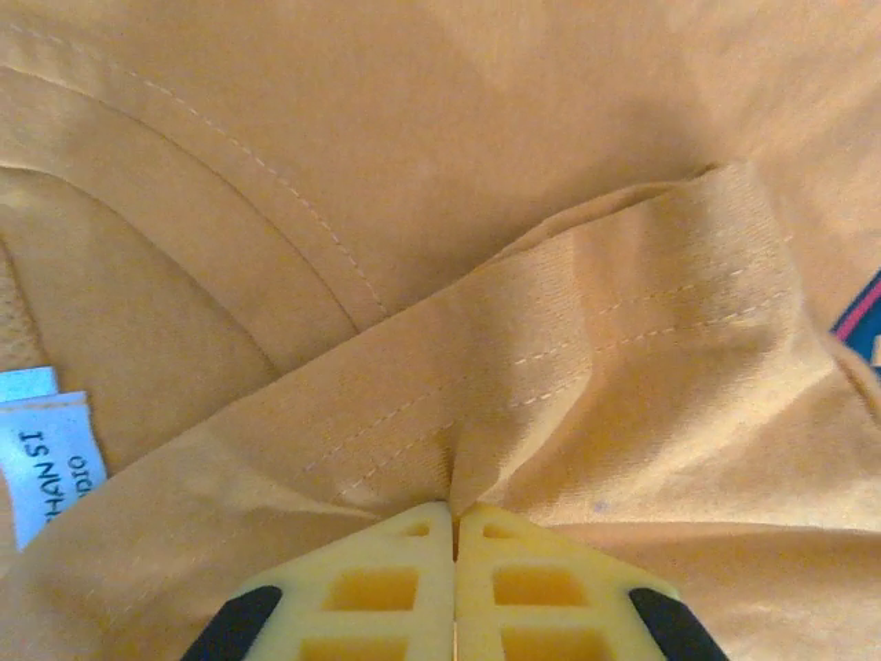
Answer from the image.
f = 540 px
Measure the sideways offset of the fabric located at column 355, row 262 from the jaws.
1.8 cm left

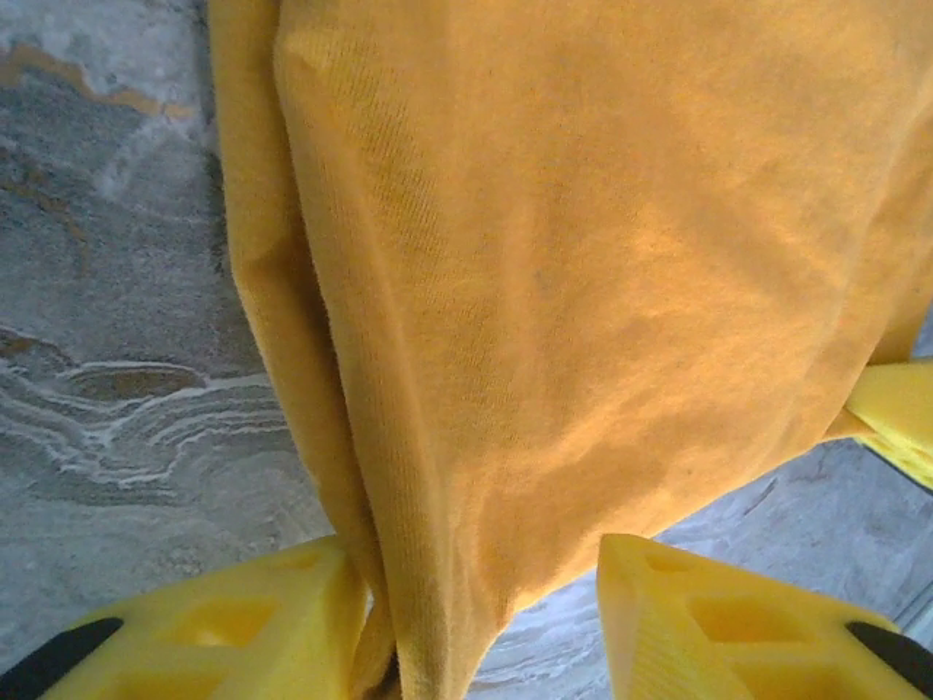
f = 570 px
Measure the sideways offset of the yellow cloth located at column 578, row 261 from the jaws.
1.8 cm right

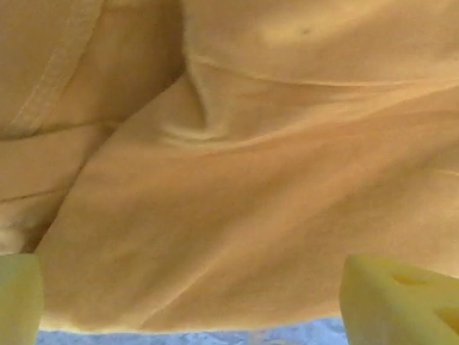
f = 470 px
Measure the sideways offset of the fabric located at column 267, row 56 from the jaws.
1.8 cm right

